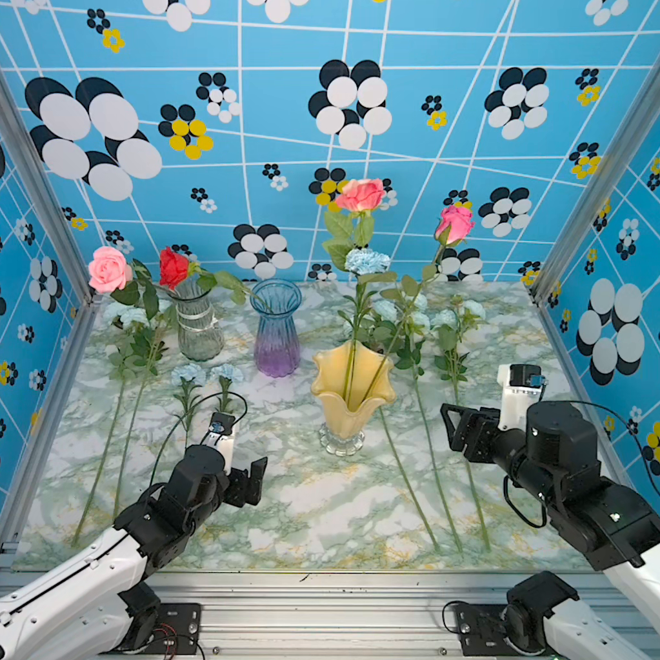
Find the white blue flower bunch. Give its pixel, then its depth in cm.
(422, 408), 100.3 cm
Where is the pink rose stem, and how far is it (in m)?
(109, 271), 0.680 m
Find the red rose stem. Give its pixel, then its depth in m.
(175, 266), 0.847 m
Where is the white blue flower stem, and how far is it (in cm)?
(418, 506), 87.6 cm
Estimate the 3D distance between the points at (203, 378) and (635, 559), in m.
0.785
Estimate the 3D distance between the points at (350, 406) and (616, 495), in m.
0.355
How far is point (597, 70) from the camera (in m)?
0.856
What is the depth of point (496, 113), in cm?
91.6
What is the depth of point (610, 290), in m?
1.010
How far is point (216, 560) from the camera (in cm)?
82.3
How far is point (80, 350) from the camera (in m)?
1.133
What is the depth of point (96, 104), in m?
0.896
